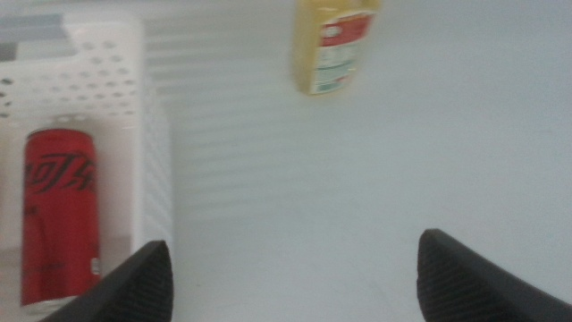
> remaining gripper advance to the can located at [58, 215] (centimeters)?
Moving straight along its axis, the tool tip reaches the level of the can located at [58, 215] after 17.0 centimeters.
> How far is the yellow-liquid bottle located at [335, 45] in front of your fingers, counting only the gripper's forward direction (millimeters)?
The fingertips would come level with the yellow-liquid bottle located at [335, 45] after a forward move of 256 millimeters.
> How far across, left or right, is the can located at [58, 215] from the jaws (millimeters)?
Measured sideways from the fingers, the position of the can located at [58, 215] is 174 millimeters left.
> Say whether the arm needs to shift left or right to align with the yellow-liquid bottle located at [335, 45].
To reach the yellow-liquid bottle located at [335, 45], the hand has to go right.
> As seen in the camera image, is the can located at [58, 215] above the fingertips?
Yes.
